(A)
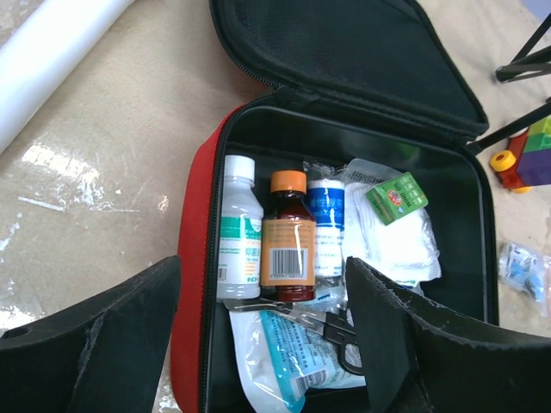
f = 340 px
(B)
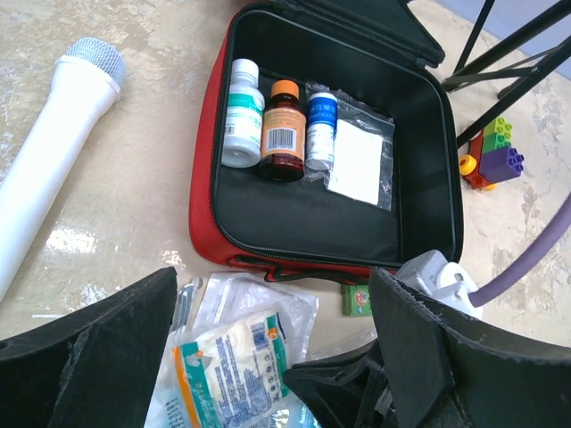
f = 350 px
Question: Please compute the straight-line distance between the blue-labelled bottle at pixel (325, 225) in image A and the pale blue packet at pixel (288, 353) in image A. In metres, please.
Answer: about 0.103 metres

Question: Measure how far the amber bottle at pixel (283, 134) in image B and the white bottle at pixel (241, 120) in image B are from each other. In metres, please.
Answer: about 0.041 metres

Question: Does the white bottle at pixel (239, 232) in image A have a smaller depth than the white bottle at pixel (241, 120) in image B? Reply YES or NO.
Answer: YES

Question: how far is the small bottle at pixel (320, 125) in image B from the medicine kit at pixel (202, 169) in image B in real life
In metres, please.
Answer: about 0.144 metres

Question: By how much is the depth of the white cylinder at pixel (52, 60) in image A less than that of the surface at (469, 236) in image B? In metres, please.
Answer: 0.270 metres

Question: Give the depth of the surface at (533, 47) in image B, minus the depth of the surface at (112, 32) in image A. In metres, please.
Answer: 0.426 metres

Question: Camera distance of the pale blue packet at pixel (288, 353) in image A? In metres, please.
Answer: about 0.257 metres

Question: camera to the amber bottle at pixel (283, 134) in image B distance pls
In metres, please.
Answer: about 0.322 metres

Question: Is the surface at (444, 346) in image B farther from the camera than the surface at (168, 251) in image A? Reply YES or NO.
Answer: NO

